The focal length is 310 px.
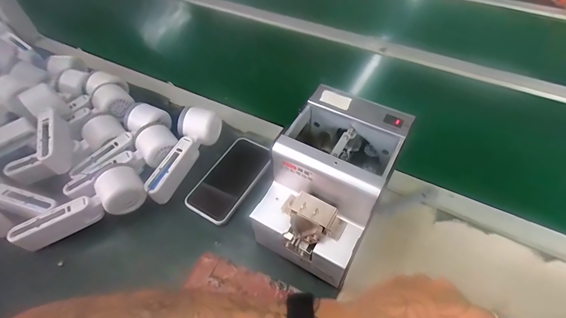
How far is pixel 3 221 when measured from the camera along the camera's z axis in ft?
1.29

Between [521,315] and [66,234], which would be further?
[66,234]

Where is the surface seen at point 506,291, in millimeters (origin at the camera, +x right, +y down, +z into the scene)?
(264, 156, 366)

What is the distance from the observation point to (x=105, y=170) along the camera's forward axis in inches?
16.94

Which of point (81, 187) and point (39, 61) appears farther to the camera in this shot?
point (39, 61)

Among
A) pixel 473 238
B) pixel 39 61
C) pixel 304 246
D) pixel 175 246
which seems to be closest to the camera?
pixel 304 246

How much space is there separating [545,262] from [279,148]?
35.7 centimetres

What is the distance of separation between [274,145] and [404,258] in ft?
0.76

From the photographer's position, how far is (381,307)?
0.808ft

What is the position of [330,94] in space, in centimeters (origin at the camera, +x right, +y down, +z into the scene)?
(5.7, -7.8, 37.4)

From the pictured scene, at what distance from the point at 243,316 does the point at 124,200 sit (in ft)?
0.92

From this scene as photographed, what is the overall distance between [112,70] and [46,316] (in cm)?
44.9

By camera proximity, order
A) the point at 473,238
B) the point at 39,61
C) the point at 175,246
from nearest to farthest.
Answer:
the point at 473,238, the point at 175,246, the point at 39,61

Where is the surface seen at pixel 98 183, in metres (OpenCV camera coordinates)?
(-0.249, 0.034, 0.420)

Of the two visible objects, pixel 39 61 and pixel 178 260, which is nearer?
pixel 178 260

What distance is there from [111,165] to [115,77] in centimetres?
19.7

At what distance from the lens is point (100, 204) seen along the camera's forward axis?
0.42 m

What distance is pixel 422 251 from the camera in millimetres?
407

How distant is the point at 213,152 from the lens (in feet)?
1.69

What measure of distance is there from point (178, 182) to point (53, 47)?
1.502 ft

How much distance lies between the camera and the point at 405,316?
23.5 cm

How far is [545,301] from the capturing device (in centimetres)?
35.0

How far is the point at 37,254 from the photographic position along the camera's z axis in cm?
41.5
